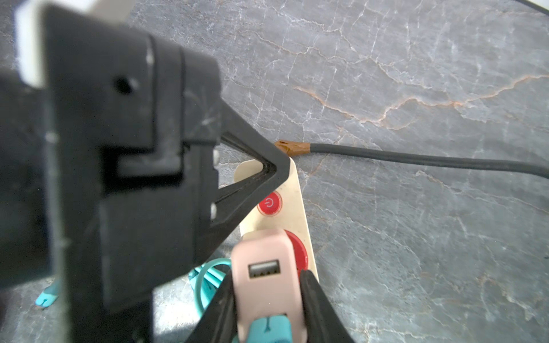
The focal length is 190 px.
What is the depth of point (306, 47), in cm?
18.6
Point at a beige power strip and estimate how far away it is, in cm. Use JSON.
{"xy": [295, 185], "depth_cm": 13.4}
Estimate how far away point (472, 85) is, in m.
0.165
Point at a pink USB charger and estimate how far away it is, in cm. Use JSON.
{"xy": [264, 284], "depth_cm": 7.8}
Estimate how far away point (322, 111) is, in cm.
17.3
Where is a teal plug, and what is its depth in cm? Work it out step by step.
Location: (268, 328)
Endpoints: (249, 328), (291, 328)
Span in pixels = 291 − 249 = 42 px
Physical span ≈ 1.5 cm
Depth = focal length × physical span ÷ span in pixels = 190 × 1.5 ÷ 42 = 6.8 cm
